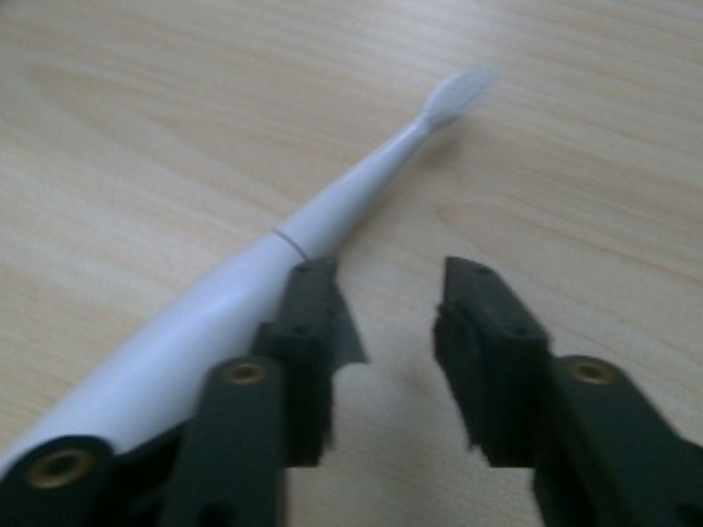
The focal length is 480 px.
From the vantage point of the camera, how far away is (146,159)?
0.505 feet

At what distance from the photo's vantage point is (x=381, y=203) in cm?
15.0

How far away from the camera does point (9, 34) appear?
0.565ft

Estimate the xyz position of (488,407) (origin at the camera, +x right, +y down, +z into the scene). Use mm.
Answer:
(21, 22, 75)

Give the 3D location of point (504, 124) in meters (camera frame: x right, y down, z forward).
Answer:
(0.052, -0.048, 0.164)

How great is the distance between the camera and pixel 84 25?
175 millimetres

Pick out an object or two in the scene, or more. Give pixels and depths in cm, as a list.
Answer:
- toothbrush (209, 319): 9.8 cm

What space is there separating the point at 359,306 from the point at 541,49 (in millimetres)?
121

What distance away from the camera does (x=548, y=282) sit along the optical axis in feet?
0.467

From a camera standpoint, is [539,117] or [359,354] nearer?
[359,354]

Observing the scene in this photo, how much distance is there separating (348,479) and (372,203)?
78 millimetres

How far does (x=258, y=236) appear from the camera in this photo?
0.475ft

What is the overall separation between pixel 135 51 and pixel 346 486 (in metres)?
0.162

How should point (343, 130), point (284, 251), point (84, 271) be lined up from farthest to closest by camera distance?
point (343, 130) → point (84, 271) → point (284, 251)

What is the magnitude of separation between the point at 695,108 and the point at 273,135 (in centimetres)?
14.8

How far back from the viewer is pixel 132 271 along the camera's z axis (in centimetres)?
13.9

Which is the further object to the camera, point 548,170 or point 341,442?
point 548,170

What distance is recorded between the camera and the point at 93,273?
0.139 m
